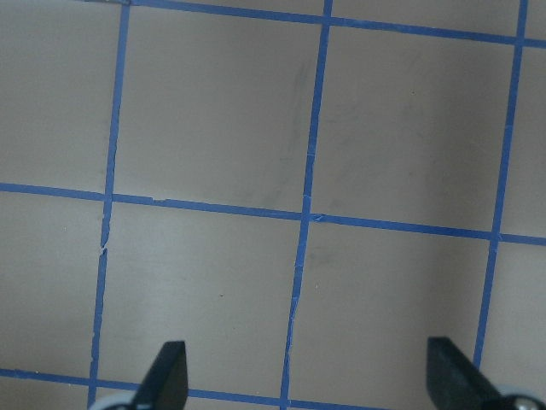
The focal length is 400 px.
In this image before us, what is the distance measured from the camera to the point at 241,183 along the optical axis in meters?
0.484

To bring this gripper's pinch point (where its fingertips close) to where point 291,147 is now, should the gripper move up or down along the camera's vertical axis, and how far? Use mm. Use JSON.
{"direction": "up", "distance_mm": 129}

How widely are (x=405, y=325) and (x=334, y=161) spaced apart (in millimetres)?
223

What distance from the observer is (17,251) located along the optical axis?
0.489 m

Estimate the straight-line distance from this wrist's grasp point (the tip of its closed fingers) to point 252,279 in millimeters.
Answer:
335

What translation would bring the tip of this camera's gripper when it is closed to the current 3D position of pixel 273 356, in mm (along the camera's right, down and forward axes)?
(-13, 131, 337)

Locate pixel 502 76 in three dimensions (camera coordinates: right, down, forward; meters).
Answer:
(0.274, -0.156, 0.475)

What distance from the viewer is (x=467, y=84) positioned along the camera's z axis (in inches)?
18.72

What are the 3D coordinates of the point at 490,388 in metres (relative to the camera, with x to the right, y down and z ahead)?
(0.061, 0.052, 0.112)

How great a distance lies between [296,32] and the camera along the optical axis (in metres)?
0.472

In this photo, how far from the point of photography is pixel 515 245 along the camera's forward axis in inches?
19.20

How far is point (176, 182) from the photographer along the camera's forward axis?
484 mm

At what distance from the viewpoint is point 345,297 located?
1.615 ft

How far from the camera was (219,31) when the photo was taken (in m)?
0.472

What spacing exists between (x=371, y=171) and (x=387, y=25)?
174mm

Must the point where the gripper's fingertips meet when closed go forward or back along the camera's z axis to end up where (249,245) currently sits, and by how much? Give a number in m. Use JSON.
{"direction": "forward", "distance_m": 0.328}

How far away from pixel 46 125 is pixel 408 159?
44.1 centimetres

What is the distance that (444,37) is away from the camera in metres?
0.472

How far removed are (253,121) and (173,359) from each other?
381 millimetres

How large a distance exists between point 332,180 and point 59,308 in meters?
0.375

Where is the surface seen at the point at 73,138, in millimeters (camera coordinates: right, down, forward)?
(-244, -82, 481)

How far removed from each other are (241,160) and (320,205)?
11.1 cm
